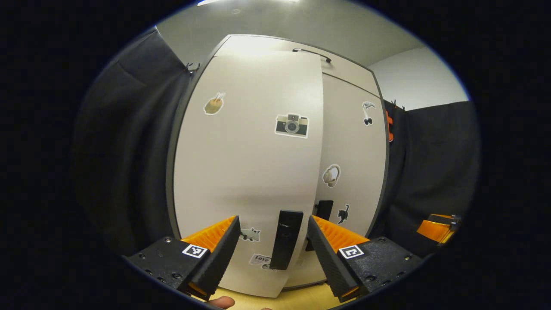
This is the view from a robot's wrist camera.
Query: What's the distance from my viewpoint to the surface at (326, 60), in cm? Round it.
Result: 28 centimetres
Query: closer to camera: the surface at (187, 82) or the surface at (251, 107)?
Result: the surface at (251, 107)
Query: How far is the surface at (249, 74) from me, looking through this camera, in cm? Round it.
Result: 20 centimetres
